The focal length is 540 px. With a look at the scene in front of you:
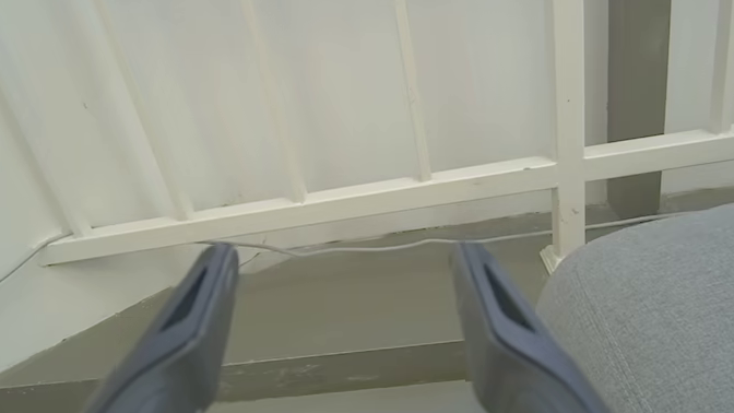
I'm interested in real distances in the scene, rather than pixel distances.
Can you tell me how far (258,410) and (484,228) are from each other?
497 mm

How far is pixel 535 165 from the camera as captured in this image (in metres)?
0.77

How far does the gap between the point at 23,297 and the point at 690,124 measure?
113.6cm

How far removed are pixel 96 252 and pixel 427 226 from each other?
1.940 feet

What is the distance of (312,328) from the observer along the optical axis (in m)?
0.82

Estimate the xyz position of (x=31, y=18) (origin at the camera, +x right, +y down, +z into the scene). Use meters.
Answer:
(-0.513, -0.289, 0.777)

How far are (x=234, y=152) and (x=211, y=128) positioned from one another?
0.07m

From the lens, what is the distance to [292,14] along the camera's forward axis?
0.92 m

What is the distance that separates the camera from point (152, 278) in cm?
100.1

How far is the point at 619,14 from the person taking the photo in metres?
0.88

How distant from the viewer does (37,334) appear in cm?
87.6

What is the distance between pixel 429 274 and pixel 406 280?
0.04 meters

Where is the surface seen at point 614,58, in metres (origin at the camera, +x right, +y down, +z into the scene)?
(0.411, -0.246, 0.924)

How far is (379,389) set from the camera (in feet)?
2.54

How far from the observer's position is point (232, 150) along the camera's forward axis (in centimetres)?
104.0

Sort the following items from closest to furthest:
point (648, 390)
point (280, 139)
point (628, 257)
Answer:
point (648, 390) < point (628, 257) < point (280, 139)

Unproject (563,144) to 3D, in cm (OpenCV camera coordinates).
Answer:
(26.5, -8.3, 74.9)

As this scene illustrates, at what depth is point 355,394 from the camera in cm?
77.1

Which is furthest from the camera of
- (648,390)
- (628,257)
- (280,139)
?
(280,139)

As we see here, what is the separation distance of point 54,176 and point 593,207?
91.2 centimetres

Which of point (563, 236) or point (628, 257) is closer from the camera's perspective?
point (628, 257)

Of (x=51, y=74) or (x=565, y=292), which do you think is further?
(x=51, y=74)

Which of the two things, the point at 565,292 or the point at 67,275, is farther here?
the point at 67,275
